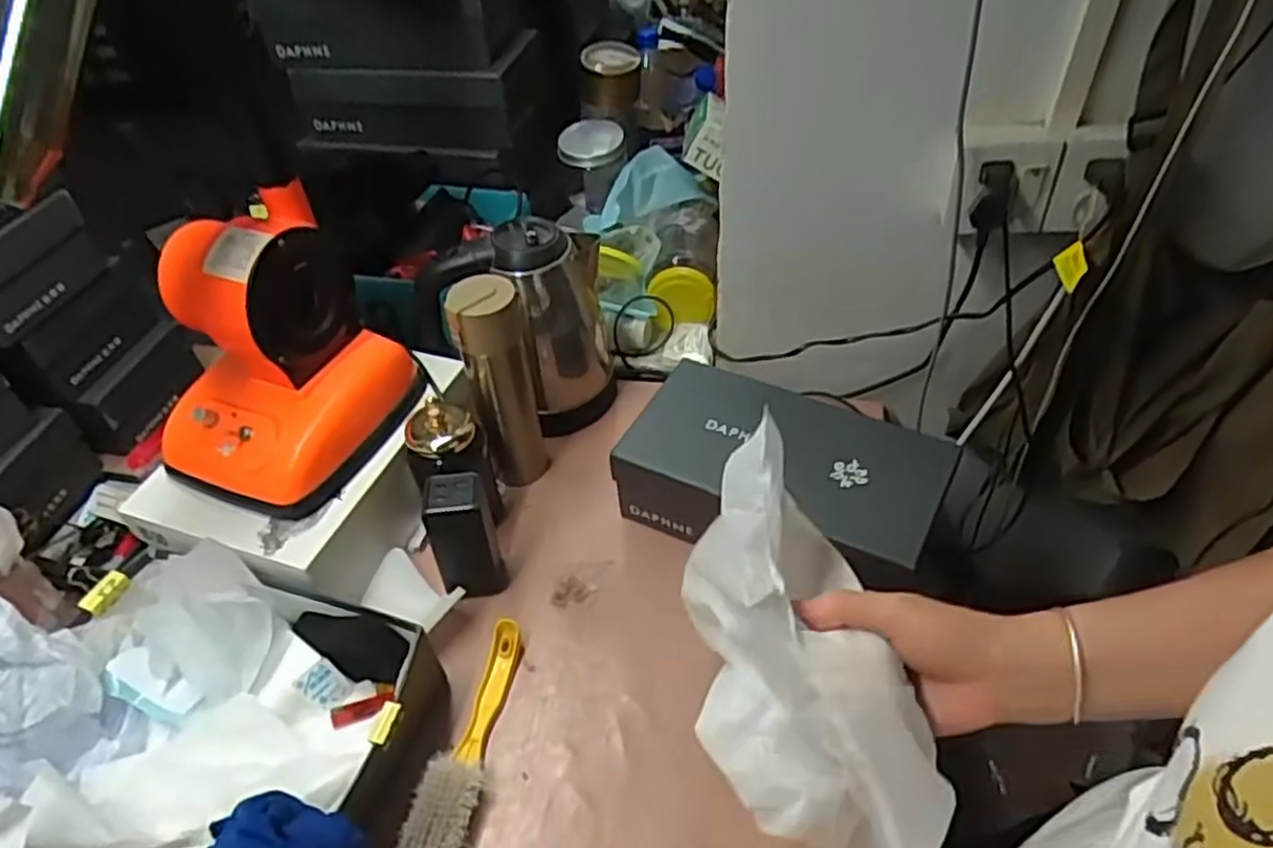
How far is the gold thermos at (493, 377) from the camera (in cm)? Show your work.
Edge pixels: (472, 277), (538, 480)
Actual size across the view ≈ 22.2 cm
Size in pixels = √((538 − 472)² + (480 − 277)²) = 213 px
Focal length ≈ 780 px
Depth = focal length × actual size / size in pixels = 780 × 22.2 / 213 = 81.3 cm
